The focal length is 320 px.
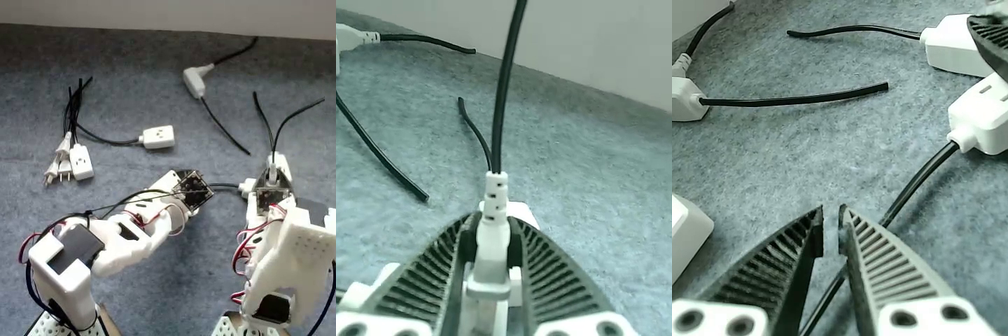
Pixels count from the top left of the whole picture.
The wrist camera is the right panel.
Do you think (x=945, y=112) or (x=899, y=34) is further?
(x=899, y=34)

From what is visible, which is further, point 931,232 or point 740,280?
point 931,232

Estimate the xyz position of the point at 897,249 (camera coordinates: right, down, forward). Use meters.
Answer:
(0.018, 0.025, 0.097)

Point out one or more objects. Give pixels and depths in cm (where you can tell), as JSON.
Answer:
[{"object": "white socket block", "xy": [996, 115], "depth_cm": 12.5}, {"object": "black cord", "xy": [915, 186]}]

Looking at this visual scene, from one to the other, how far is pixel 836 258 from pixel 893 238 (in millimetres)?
40

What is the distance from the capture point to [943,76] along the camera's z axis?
18.3cm

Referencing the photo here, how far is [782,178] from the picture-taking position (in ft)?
0.565

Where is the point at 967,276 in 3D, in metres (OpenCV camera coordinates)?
(0.047, 0.040, 0.117)

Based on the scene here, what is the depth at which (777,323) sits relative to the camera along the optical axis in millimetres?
75

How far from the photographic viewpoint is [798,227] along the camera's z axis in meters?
0.116

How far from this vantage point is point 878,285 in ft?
0.274

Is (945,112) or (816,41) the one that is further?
(816,41)

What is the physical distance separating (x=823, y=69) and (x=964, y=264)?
160mm

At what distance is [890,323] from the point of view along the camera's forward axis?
0.070 m

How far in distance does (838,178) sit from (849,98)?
5.8 cm

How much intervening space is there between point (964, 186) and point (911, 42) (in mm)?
119

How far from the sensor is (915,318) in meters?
0.071

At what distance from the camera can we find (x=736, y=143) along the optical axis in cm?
20.3
